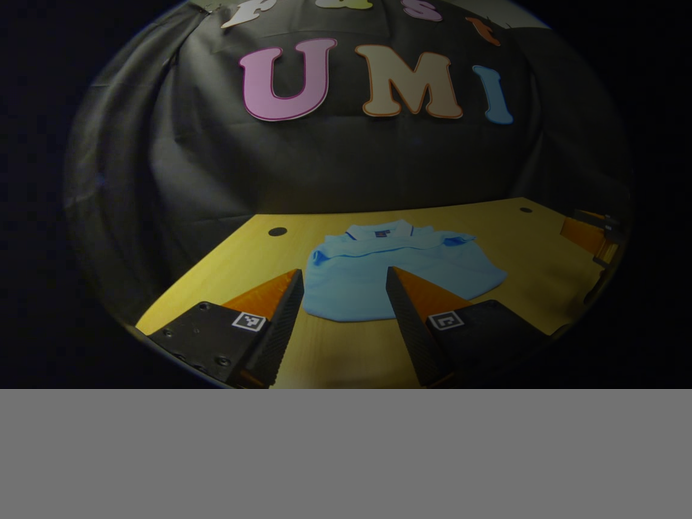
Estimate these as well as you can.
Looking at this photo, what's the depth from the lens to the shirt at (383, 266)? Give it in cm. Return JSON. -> {"result_cm": 33.5}
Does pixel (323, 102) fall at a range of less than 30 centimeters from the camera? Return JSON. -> {"result": false}
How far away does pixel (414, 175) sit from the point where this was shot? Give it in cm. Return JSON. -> {"result_cm": 56.0}
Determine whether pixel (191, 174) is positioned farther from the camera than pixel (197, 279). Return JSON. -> {"result": true}
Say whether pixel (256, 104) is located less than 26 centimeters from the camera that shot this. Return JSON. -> {"result": false}
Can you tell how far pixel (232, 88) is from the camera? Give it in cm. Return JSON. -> {"result_cm": 44.7}
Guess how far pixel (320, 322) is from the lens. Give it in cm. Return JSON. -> {"result_cm": 20.7}
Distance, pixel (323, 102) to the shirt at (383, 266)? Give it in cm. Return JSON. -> {"result_cm": 48.9}
